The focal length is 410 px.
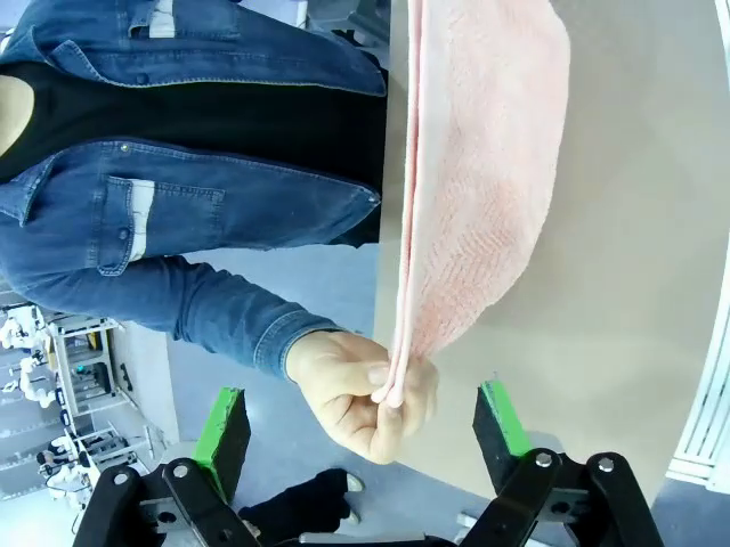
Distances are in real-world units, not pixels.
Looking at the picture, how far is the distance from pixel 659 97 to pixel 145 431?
5170 mm

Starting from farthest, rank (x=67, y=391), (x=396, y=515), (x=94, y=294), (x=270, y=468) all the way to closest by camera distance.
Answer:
(x=67, y=391)
(x=270, y=468)
(x=396, y=515)
(x=94, y=294)

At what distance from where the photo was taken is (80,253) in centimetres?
41.5

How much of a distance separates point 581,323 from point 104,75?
729 mm

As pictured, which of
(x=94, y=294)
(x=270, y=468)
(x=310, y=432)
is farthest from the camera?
(x=270, y=468)

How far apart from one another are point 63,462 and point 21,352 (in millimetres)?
1580

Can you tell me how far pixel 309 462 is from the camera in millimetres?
2385

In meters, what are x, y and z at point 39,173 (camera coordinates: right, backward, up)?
(-0.368, -0.354, 0.121)

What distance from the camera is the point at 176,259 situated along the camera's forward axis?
53.4 centimetres

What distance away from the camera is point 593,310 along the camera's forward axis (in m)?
0.556

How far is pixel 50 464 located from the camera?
4021 mm

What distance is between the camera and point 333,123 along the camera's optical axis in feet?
2.006

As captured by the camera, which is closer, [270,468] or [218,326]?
[218,326]

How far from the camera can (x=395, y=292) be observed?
771 mm

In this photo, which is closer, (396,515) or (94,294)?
(94,294)

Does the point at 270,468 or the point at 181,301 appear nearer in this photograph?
the point at 181,301

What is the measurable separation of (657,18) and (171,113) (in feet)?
2.290

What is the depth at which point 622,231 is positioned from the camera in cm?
51.5

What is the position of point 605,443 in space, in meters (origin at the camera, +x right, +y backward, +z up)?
(0.391, -0.556, -0.266)

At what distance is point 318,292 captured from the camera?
211.5 cm

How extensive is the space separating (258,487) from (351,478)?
43.27 inches

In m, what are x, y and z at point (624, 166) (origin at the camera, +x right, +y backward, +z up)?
(0.376, -0.500, 0.164)

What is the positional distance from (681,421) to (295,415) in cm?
220.1
